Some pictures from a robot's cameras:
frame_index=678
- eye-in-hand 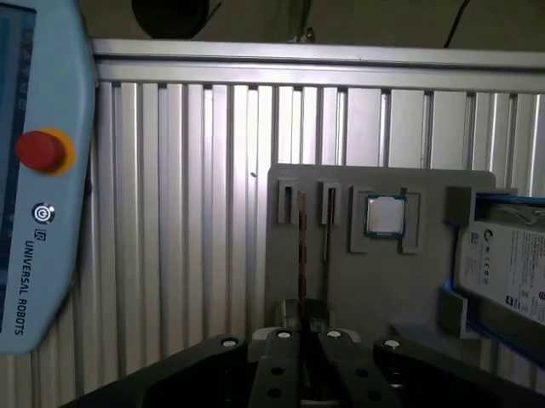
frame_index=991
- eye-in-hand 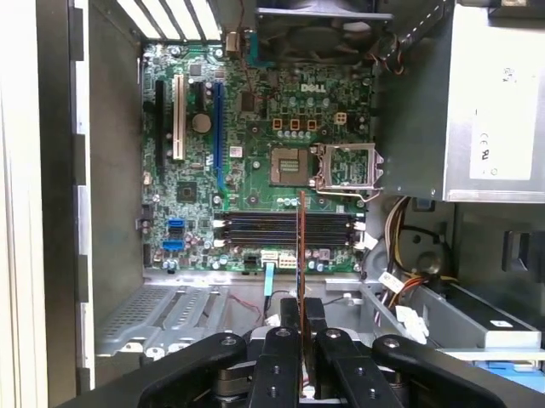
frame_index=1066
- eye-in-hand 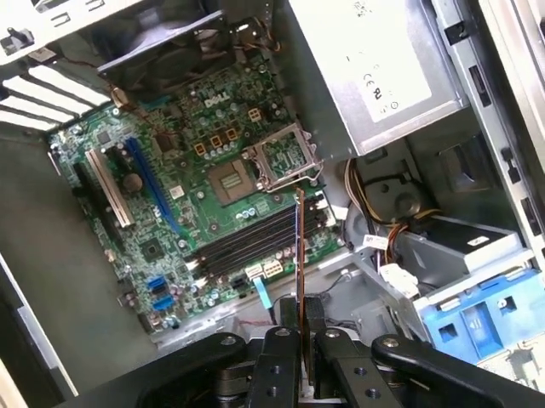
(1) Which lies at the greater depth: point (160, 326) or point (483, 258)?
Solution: point (160, 326)
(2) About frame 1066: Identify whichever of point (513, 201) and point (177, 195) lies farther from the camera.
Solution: point (177, 195)
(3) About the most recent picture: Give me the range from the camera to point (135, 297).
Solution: ~0.366 meters
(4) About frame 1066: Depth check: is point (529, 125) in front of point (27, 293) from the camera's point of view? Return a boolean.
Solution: true
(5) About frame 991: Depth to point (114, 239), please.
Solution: ~0.302 meters
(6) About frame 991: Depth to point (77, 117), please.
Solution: ~0.207 meters
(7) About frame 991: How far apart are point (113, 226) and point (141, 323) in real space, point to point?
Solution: ~0.089 meters
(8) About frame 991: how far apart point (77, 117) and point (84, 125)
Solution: ~0.006 meters
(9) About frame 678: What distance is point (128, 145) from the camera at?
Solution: ~0.295 meters
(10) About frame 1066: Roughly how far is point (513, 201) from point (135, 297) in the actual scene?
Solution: ~0.356 meters
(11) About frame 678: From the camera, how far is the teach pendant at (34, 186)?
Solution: ~0.263 meters
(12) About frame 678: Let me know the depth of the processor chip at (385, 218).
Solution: ~0.289 meters
